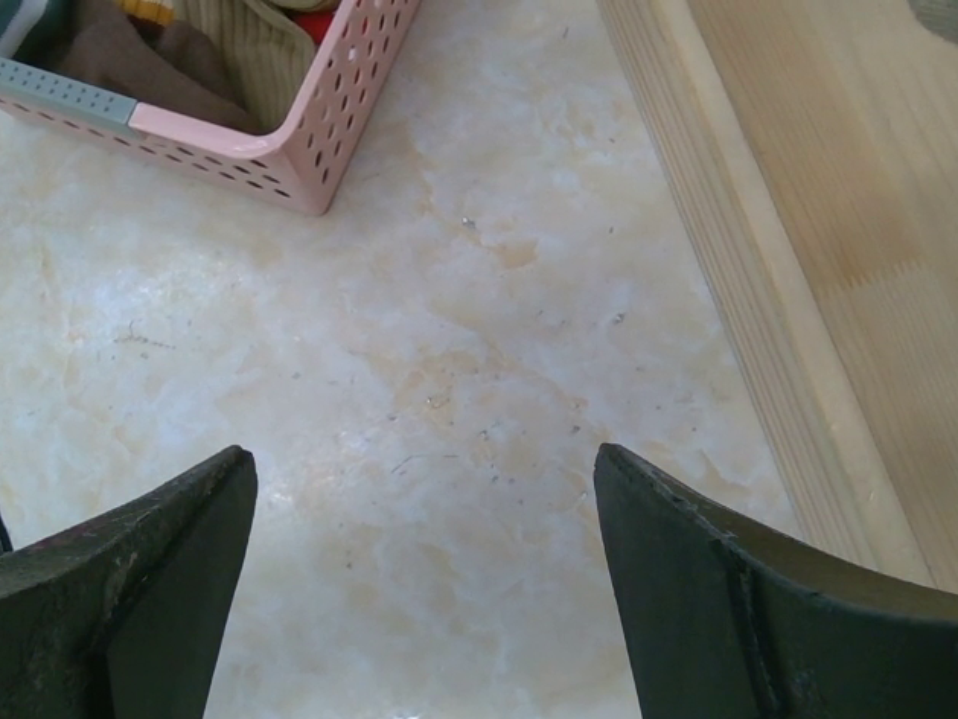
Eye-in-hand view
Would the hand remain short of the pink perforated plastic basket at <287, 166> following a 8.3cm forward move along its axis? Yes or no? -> yes
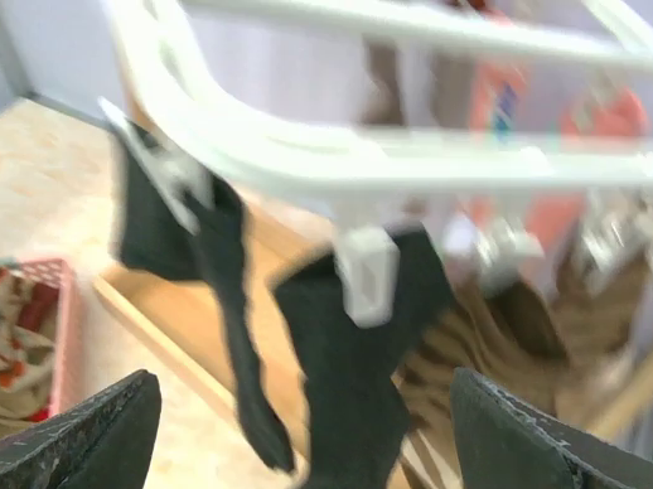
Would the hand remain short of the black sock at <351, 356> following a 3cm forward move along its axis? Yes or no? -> yes
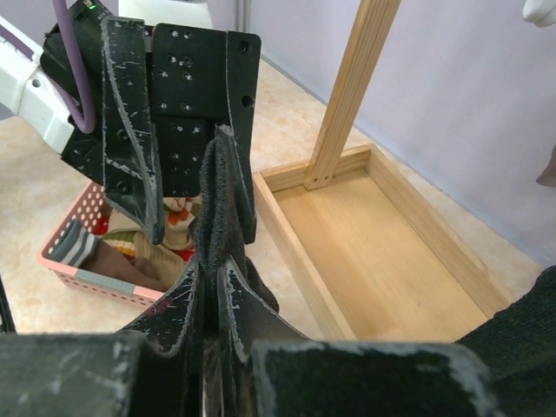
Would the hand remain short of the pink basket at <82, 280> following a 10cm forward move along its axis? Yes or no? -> yes
